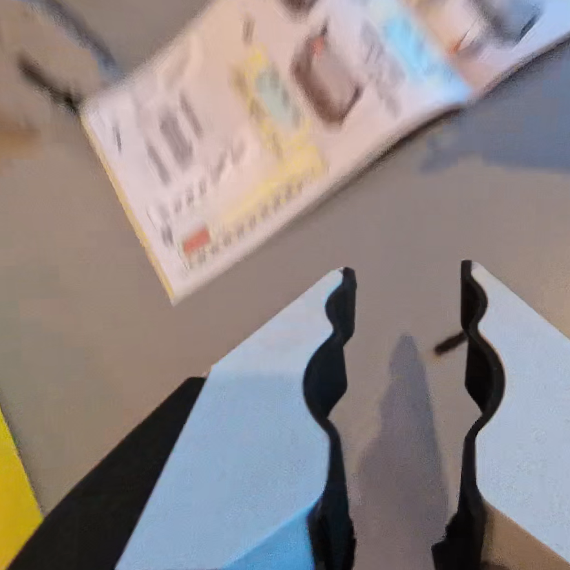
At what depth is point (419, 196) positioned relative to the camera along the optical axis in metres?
0.252

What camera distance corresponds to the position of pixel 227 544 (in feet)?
0.225

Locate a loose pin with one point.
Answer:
(449, 344)

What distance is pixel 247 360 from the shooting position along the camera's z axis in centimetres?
10.3

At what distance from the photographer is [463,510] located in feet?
0.690

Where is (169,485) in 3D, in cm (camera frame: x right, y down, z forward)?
(-1.5, 2.9, 7.9)

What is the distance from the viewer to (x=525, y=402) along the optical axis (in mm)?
79

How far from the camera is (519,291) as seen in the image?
0.733 ft

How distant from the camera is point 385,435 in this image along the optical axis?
233mm

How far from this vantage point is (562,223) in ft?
0.728

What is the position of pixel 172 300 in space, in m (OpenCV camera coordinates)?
(-0.051, 0.010, 0.290)
